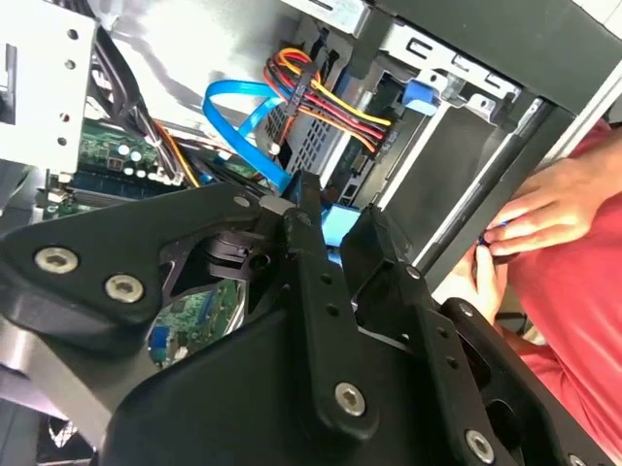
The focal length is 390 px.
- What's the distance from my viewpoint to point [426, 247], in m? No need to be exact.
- 0.24 m
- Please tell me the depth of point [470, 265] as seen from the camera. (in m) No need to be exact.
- 0.49 m
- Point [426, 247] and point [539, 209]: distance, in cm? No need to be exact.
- 28 cm
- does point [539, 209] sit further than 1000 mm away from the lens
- no
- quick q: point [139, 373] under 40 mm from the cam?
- no
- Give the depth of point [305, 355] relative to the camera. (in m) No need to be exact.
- 0.07 m
